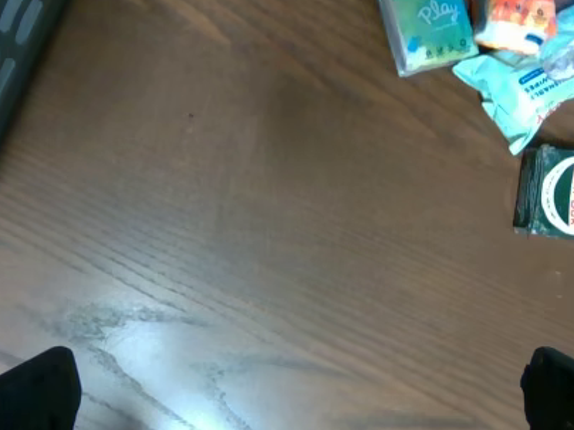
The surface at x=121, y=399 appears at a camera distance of 32 cm.
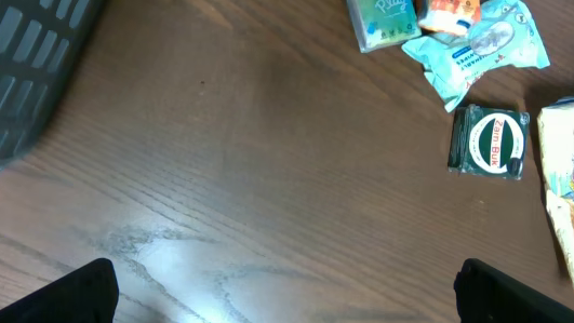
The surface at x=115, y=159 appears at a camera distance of 30 cm.
